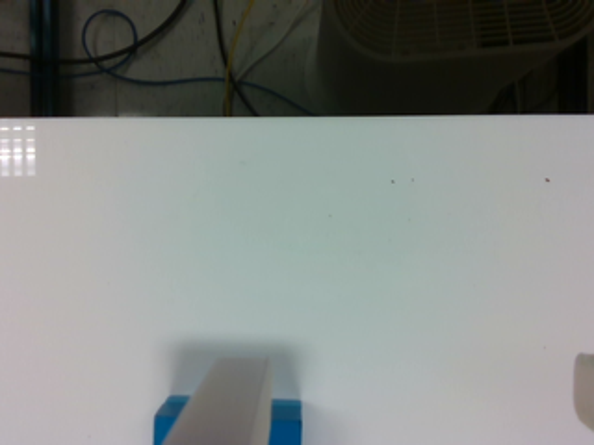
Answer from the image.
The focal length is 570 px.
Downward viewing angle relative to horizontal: 88°
